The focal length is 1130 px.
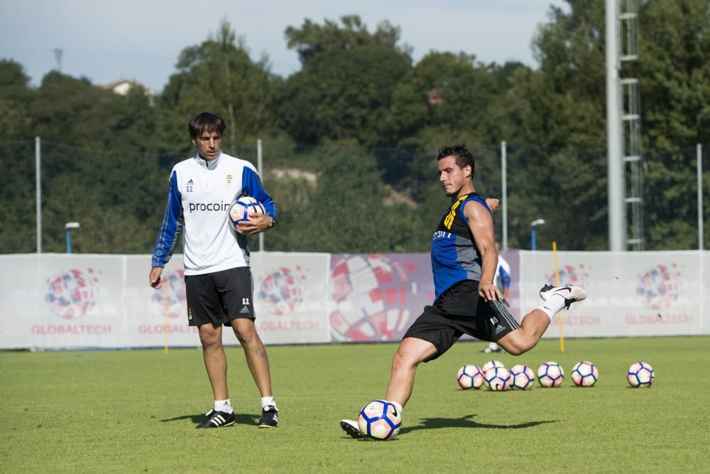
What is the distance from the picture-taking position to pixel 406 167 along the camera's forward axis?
26656 mm

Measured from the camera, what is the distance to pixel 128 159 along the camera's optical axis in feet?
85.4

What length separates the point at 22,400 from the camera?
11359 millimetres

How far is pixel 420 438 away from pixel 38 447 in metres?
2.55

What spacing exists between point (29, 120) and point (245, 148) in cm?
3726

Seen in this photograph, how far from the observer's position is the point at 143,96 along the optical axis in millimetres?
78938

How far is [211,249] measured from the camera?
335 inches

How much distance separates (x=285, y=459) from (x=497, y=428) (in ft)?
6.84

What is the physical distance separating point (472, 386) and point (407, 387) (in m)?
4.44

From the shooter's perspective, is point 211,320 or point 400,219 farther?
point 400,219

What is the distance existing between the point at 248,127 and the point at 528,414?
94.8 ft

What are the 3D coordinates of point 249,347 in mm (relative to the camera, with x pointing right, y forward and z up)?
(-792, 8516, -827)

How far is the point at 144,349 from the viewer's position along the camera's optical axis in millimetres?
22828

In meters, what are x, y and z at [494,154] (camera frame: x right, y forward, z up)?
(3.37, 27.41, 1.99)

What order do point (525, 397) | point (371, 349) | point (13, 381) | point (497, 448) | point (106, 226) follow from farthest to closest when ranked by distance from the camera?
1. point (106, 226)
2. point (371, 349)
3. point (13, 381)
4. point (525, 397)
5. point (497, 448)

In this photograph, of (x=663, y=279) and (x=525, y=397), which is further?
(x=663, y=279)

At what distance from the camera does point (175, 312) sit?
894 inches

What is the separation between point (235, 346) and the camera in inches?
920

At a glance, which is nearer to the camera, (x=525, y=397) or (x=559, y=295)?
(x=559, y=295)

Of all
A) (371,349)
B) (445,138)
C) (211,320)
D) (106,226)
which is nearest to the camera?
(211,320)

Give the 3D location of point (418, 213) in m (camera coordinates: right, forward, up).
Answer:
(1.56, 27.78, 0.57)

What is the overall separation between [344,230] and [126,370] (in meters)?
11.7

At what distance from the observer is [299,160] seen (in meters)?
26.7
